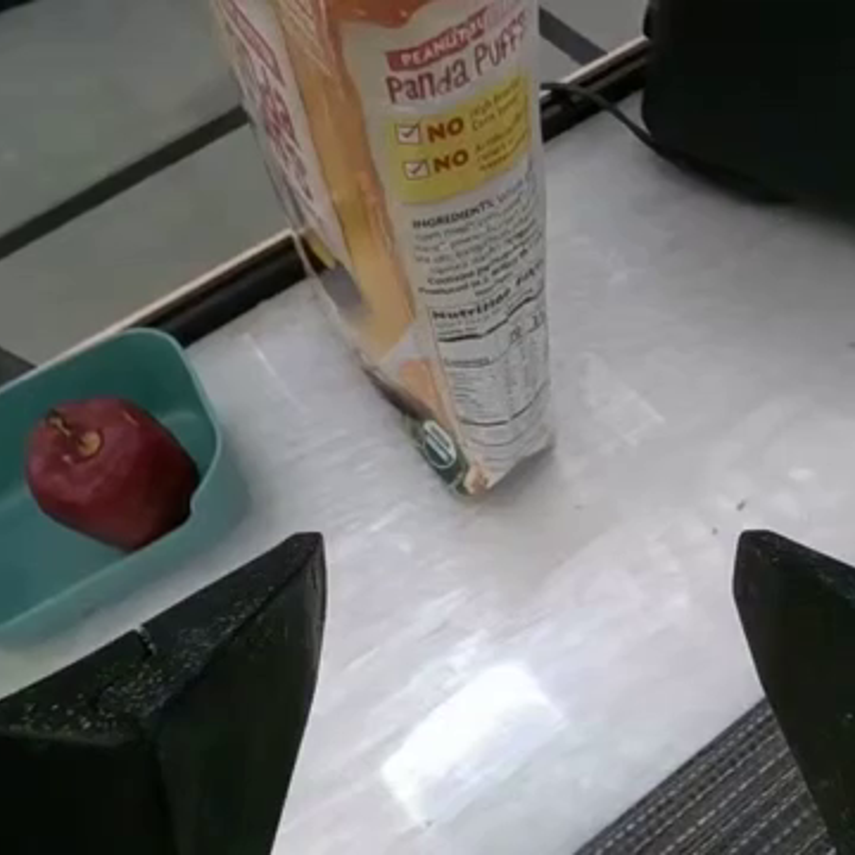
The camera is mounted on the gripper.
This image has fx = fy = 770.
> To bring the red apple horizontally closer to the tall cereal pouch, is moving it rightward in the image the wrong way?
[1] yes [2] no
2
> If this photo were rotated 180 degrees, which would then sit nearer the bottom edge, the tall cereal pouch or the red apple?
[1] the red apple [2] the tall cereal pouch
2
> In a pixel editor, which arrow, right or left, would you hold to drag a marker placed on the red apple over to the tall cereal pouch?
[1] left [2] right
2
